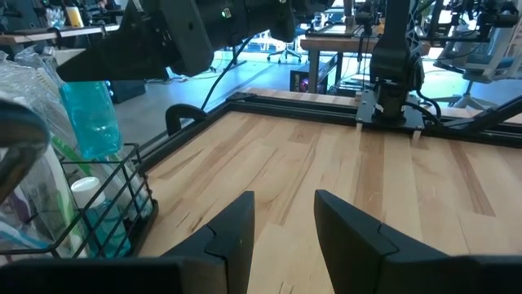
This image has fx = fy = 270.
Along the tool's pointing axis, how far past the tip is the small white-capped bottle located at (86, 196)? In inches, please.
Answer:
That'd be 4.0 inches.
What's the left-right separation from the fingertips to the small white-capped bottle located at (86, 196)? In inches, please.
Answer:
Looks like 6.4 inches left.
